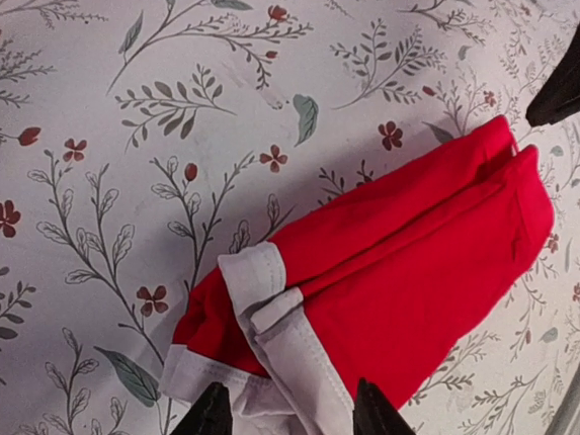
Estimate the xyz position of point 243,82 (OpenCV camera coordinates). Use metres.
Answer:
(-0.023, -0.066, 0.159)

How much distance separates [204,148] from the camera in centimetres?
15.0

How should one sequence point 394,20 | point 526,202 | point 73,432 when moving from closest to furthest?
point 73,432
point 526,202
point 394,20

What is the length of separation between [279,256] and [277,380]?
0.043m

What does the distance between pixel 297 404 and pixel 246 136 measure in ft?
0.378

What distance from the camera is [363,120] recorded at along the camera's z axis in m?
0.176

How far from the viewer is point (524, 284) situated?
0.200m

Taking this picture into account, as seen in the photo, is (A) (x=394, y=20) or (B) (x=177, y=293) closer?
(B) (x=177, y=293)

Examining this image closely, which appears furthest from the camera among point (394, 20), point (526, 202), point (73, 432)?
point (394, 20)

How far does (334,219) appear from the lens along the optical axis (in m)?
0.124

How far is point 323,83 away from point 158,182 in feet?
0.319

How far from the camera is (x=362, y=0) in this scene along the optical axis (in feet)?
0.625

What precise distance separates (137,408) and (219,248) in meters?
0.082

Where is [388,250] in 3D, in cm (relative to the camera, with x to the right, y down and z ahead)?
(3.7, 1.2, 12.8)

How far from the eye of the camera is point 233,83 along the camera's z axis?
0.158m

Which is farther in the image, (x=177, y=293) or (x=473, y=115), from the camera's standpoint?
(x=473, y=115)

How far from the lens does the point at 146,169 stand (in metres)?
0.141

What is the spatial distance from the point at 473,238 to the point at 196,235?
5.02 inches

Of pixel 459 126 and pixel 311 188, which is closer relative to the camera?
pixel 311 188

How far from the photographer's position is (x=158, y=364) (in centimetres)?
13.2

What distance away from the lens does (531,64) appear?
24.4 cm

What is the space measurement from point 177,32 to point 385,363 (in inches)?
7.33

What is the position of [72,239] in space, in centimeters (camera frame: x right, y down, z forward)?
(-9.3, 0.9, 12.8)
